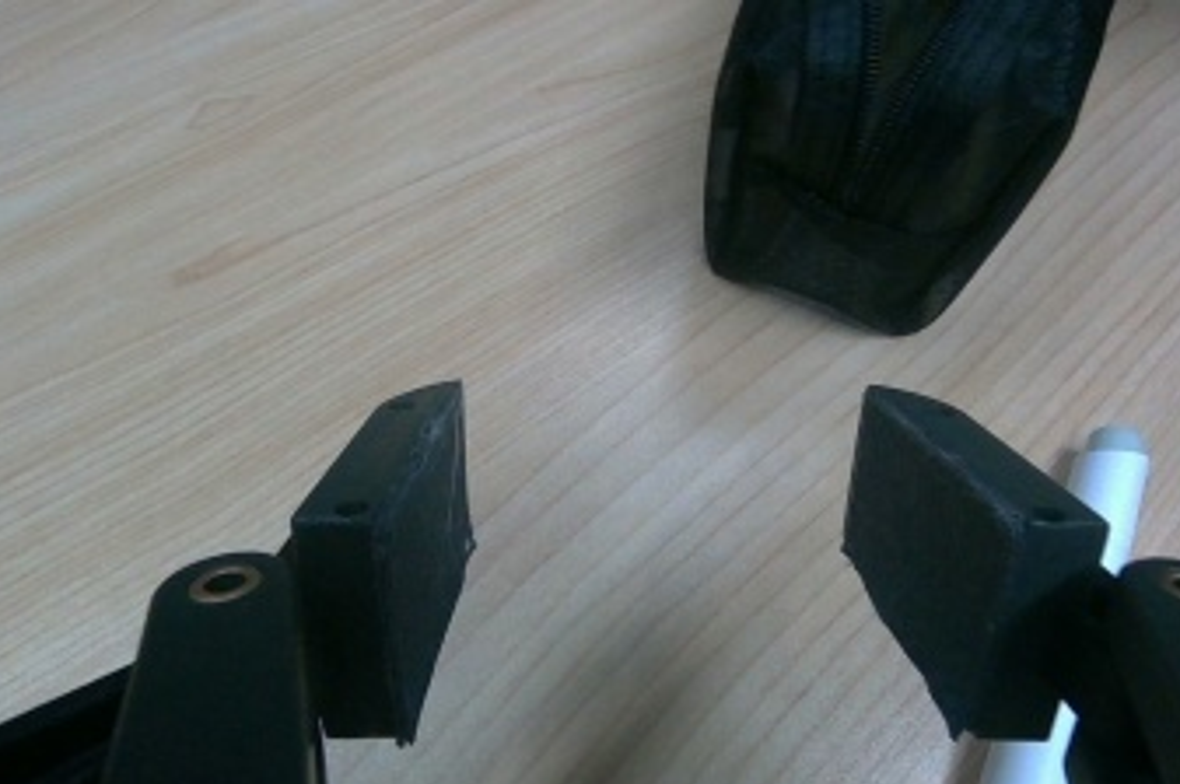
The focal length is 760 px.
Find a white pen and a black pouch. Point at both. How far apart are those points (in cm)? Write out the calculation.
White pen: at (1108, 453), depth ~ 15.0 cm
Black pouch: at (898, 103), depth ~ 13.9 cm
Offset in the image plane ~ 7.9 cm
Depth offset = 15.0 - 13.9 = 1.1 cm
Straight-line distance = sqrt(offset in the image plane**2 + depth offset**2) = sqrt(7.9**2 + 1.1**2) = 8.0 cm
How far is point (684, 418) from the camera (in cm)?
16.7
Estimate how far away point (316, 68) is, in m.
0.238
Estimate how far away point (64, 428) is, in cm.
16.6
